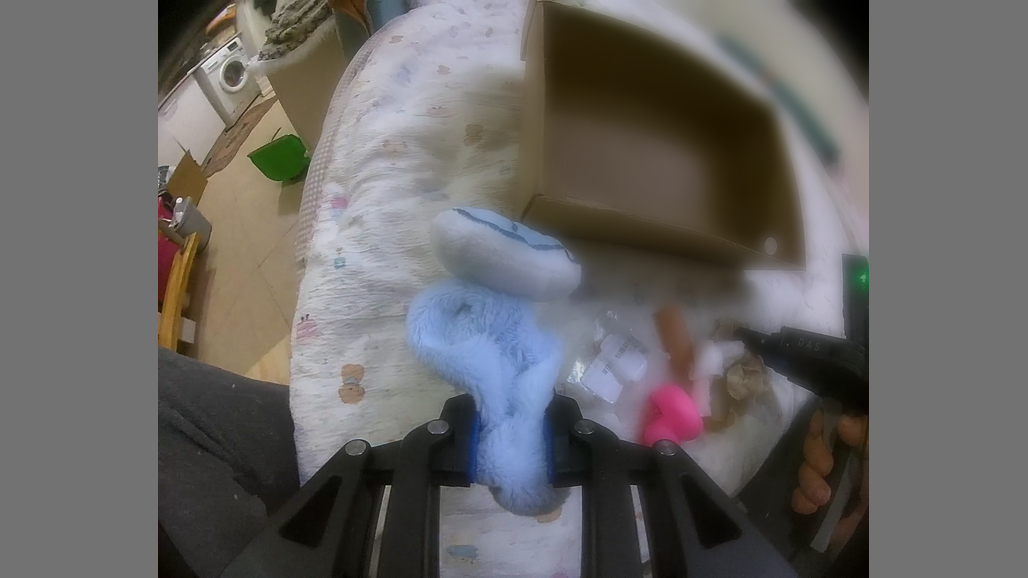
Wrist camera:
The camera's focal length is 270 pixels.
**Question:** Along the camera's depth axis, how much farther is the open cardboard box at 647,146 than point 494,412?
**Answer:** 5.4 inches

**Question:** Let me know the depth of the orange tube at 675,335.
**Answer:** 7.5 inches

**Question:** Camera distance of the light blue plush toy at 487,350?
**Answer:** 3.6 inches

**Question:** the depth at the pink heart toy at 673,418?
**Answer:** 5.7 inches

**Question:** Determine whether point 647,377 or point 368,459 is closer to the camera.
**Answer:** Point 368,459

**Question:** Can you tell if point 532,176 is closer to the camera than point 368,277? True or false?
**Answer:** True

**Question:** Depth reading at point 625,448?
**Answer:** 2.8 inches

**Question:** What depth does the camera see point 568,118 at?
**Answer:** 8.5 inches

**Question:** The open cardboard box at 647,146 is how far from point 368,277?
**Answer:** 11.2 inches

